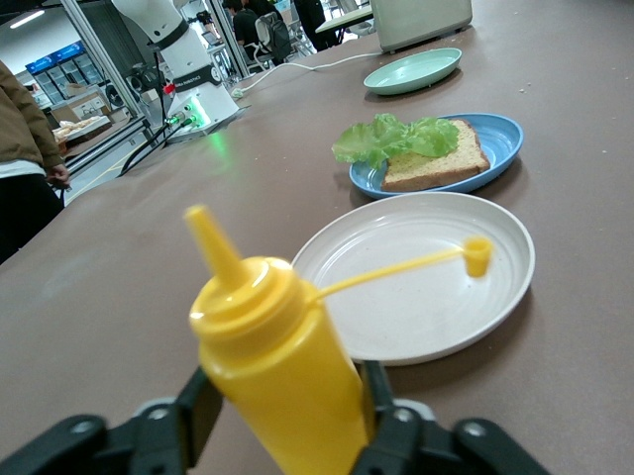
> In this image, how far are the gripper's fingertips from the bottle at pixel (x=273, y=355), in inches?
Something like 2.3 inches.
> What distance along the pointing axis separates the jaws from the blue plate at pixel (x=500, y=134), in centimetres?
30.7 centimetres more.
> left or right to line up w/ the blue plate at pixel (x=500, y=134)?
I'd say right.
